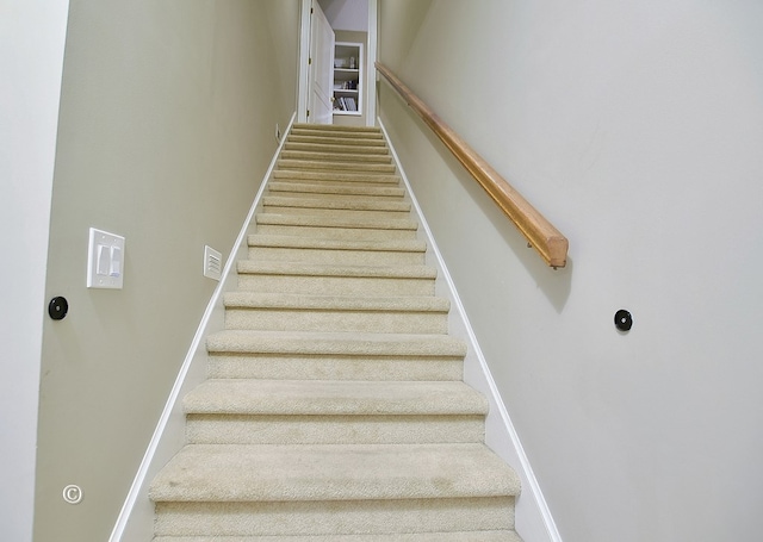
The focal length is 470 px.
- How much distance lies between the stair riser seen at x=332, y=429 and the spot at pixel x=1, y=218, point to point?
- roughly 96.2 cm
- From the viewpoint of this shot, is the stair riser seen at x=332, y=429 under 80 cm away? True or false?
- False
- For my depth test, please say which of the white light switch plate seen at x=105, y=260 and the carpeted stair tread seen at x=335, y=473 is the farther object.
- The carpeted stair tread is more distant.
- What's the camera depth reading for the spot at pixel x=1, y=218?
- The spot at pixel x=1, y=218 sits about 85.0 cm away.
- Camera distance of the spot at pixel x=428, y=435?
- I'd say 144.4 cm.
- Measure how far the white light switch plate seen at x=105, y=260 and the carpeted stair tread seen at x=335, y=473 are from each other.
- Close to 76.1 cm.
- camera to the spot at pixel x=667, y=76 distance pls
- Somewhere near 86.6 cm.
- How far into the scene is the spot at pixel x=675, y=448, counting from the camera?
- The spot at pixel x=675, y=448 sits about 84.5 cm away.
